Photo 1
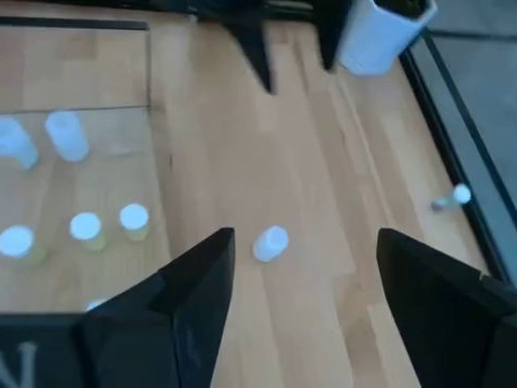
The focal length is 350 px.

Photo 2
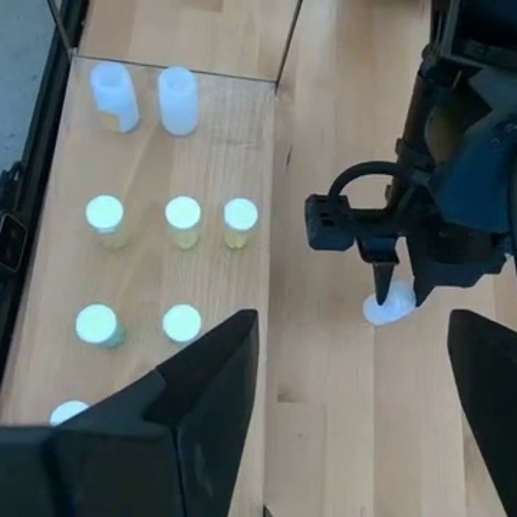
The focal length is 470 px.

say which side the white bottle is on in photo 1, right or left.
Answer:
left
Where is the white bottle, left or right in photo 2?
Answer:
left
